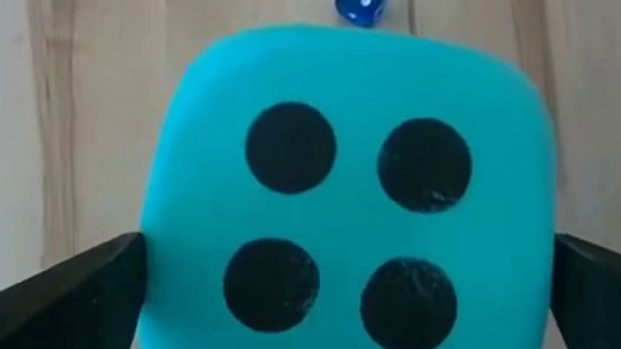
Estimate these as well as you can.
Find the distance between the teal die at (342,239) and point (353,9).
Just about 10.2 cm.
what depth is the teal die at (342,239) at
Close to 10.0 cm.
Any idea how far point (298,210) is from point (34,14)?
approx 15.2 cm
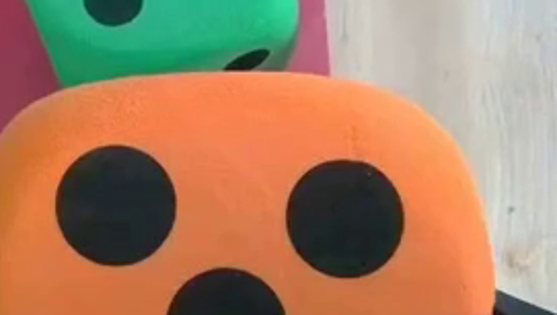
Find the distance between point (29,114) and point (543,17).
Just about 25.5 cm.
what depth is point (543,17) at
Close to 30.3 cm.
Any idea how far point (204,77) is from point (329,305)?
approx 3.9 cm
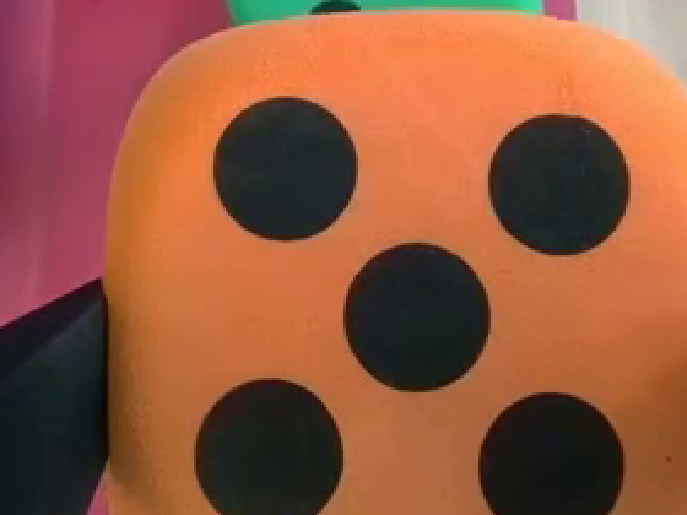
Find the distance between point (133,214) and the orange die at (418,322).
Just about 3.7 cm.
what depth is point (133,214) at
Close to 9.7 cm.
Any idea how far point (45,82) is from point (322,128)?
approx 22.1 cm
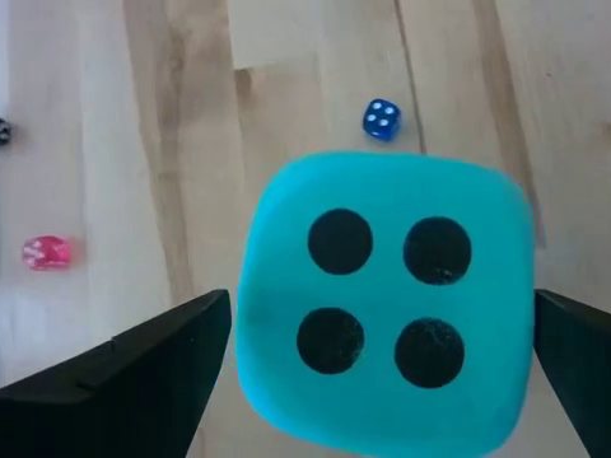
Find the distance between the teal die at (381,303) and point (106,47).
Just about 22.1 cm.
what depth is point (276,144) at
Close to 20.2 cm.
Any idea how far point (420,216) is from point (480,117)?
approx 11.1 cm
